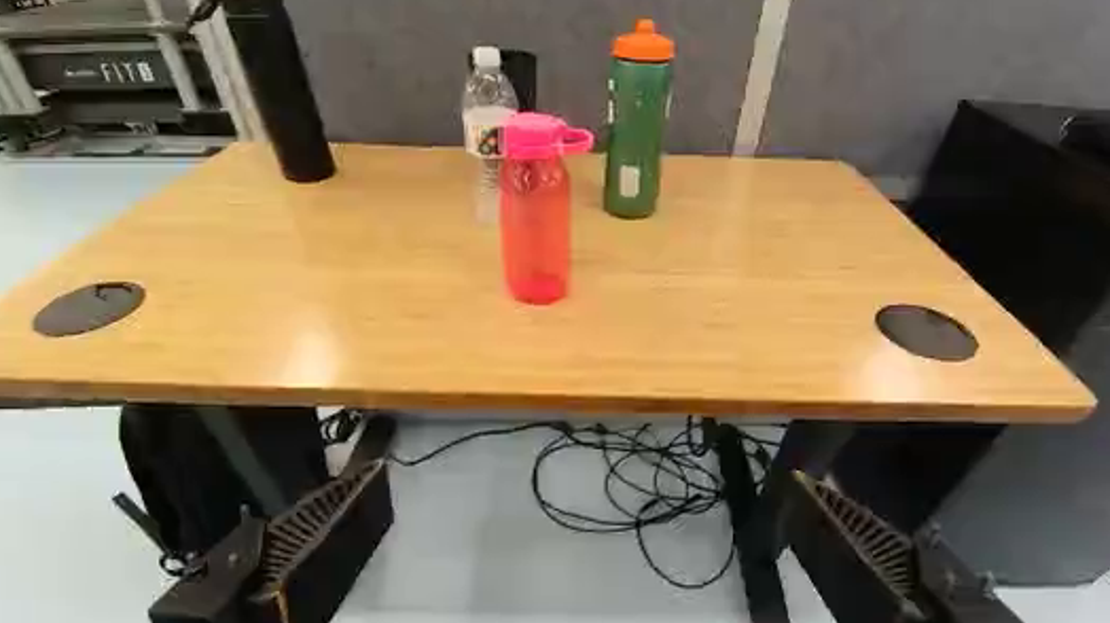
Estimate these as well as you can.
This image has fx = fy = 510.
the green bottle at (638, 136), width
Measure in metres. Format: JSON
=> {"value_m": 0.069}
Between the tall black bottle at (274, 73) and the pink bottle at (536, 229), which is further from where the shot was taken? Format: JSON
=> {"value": "tall black bottle"}
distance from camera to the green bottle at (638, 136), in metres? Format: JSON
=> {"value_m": 0.609}
